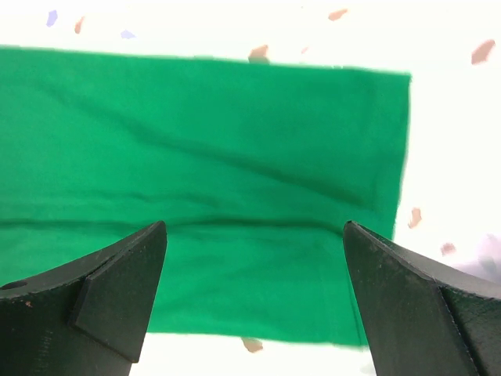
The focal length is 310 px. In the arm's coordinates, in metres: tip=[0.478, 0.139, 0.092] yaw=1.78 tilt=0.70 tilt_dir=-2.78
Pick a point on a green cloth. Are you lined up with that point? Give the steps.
Green cloth: at (254, 158)
Spot straight below the gripper: (269, 197)
Offset right in the image ≈ -0.010 m
Offset up in the image ≈ 0.029 m
Image right, in the arm's axes = (cos(yaw), sin(yaw)) = (cos(1.78), sin(1.78)) = (-0.208, 0.978)
Image up, in the arm's axes = (-sin(yaw), cos(yaw)) = (-0.978, -0.208)
Move = offset right * image right + offset up * image up = -0.010 * (-0.208, 0.978) + 0.029 * (-0.978, -0.208) = (-0.026, -0.016) m
New position = tip + move = (0.478, 0.139) + (-0.026, -0.016) = (0.452, 0.123) m
Distance to move = sqrt((-0.026)^2 + (-0.016)^2) = 0.031 m
Lined up (within 0.02 m)? 0.031 >= 0.02, so no
